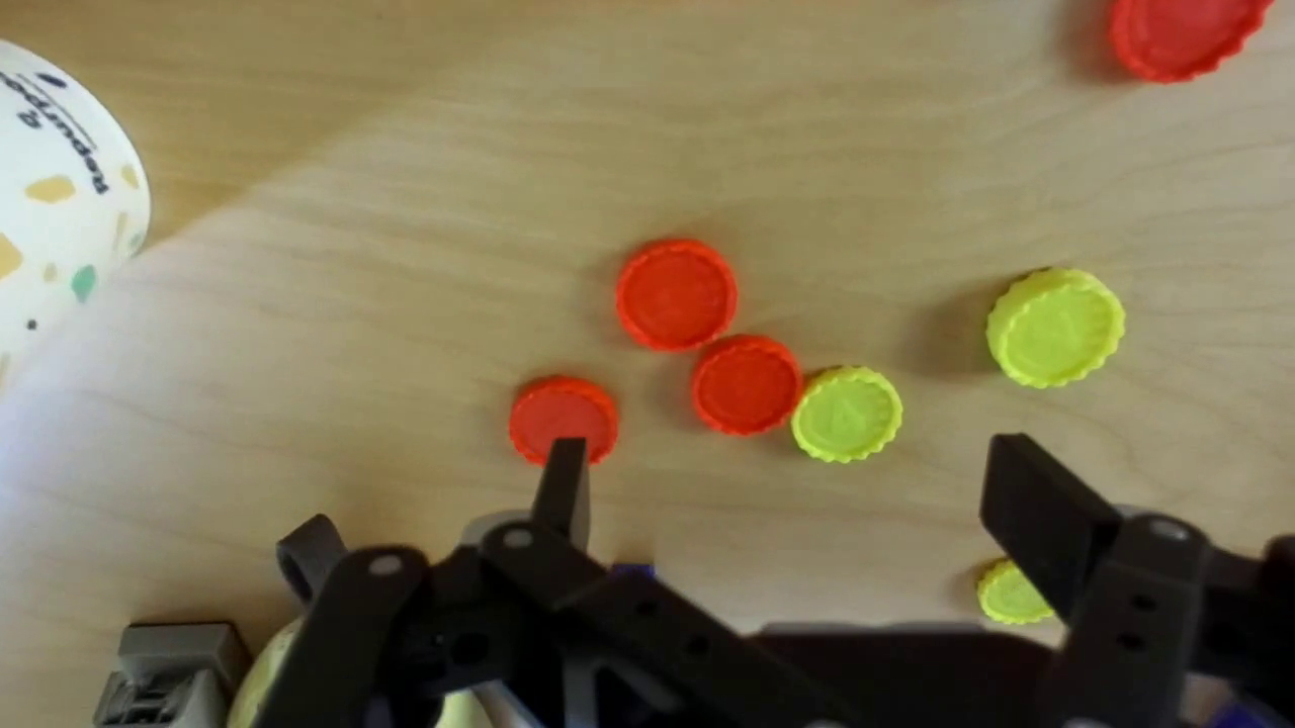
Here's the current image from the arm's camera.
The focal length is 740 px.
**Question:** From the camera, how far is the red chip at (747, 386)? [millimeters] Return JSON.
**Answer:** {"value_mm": 211}

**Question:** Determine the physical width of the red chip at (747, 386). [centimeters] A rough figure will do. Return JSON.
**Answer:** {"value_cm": 3}

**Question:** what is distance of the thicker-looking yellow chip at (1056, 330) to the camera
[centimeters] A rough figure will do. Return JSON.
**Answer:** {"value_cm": 20}

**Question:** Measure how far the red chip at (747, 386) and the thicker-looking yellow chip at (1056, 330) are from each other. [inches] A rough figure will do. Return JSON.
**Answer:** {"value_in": 3}

